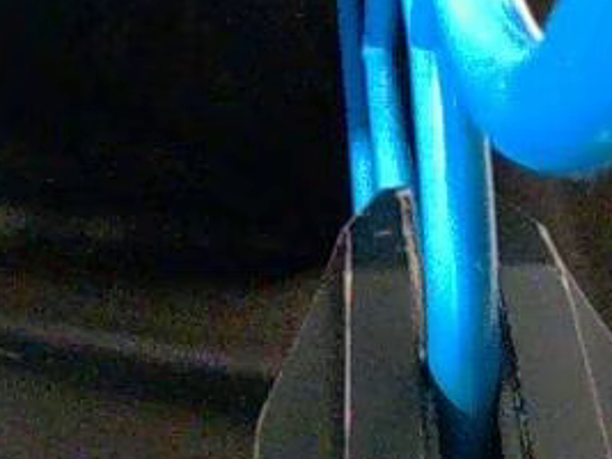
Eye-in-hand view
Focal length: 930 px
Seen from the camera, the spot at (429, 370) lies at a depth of 0.08 meters.
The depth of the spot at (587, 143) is 0.06 meters.
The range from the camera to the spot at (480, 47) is 0.07 meters.
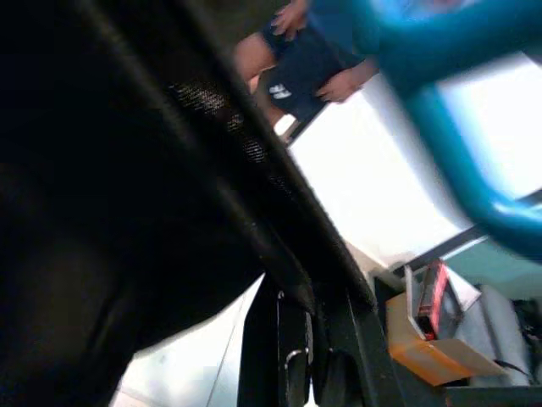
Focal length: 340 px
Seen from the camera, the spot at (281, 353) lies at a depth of 0.07 meters.
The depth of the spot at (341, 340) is 0.07 meters.
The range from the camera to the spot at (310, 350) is 0.07 meters.
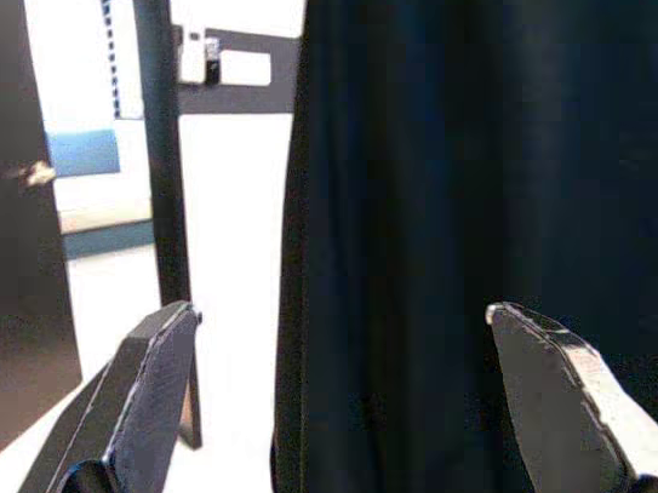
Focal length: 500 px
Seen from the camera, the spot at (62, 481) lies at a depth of 0.06 meters.
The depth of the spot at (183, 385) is 0.10 meters.
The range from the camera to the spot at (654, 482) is 0.06 meters.
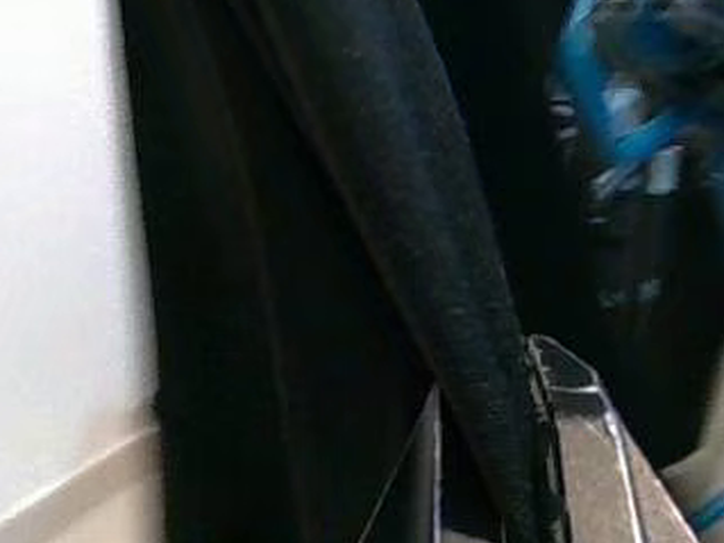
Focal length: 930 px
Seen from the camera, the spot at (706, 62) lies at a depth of 0.24 meters.
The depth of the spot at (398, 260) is 0.08 meters.
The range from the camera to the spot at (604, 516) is 0.07 meters.
